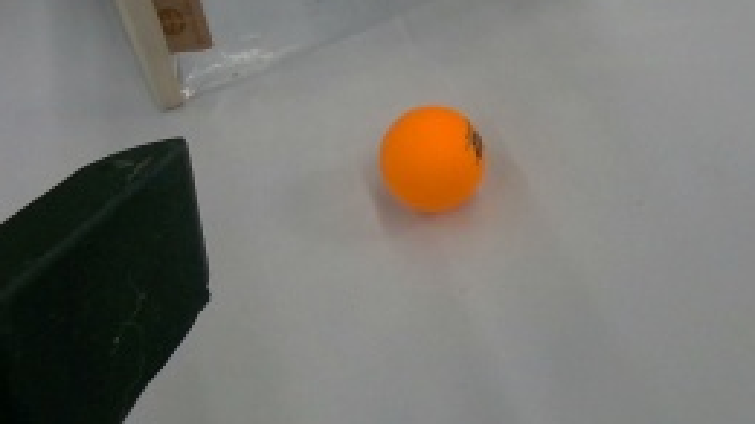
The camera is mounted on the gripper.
From the image, the width of the ball is estimated at four centimetres.
As the crow flies, the ball at (x=434, y=161) to the small brown tag at (x=178, y=15) is twelve centimetres.
